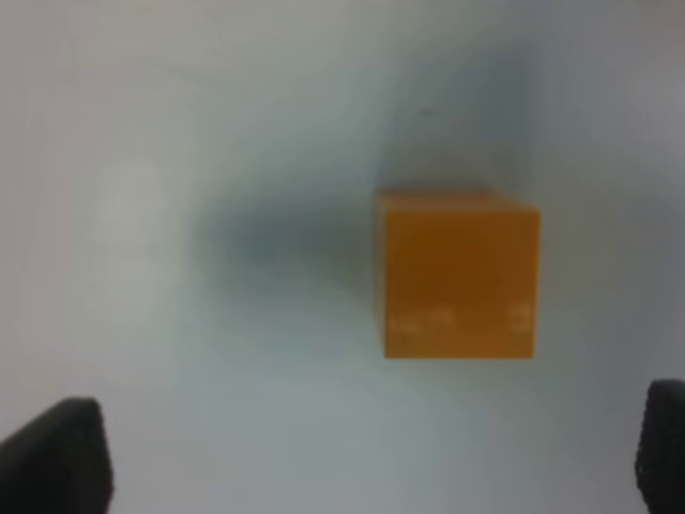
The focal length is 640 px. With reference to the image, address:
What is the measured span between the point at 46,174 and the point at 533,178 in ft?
0.47

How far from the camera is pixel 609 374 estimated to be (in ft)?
0.67

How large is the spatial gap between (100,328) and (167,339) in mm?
21

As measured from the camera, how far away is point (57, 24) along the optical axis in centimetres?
18.4

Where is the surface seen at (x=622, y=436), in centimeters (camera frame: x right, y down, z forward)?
(9.1, 5.6, 20.9)

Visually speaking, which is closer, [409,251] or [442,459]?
[409,251]

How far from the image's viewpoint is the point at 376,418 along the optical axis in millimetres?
206

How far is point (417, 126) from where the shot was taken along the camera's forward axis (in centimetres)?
19.1

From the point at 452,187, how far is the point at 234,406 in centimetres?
9.6

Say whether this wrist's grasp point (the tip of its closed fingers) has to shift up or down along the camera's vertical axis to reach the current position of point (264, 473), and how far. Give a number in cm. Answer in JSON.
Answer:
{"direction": "down", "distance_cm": 3.8}

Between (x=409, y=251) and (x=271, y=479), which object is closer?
(x=409, y=251)

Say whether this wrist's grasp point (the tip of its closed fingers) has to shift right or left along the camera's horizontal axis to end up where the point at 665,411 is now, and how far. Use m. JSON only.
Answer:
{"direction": "right", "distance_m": 0.050}

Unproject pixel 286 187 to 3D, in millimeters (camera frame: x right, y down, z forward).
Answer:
(-16, -22, 193)

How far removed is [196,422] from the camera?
205 mm

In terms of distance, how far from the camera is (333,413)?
20.6cm

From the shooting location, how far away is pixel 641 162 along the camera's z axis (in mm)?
195

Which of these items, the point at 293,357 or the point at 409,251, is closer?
the point at 409,251

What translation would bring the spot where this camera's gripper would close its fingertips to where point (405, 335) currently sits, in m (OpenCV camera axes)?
(0.012, -0.011, 0.046)

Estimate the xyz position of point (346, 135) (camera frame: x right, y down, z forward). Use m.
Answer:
(0.002, -0.037, 0.191)

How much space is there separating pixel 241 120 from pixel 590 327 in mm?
124

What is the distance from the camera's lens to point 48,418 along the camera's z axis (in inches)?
4.22

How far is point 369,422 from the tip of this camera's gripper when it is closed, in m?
0.09

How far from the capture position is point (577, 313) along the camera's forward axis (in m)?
0.20

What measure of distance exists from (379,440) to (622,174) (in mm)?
111

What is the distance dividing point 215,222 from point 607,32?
0.13 metres
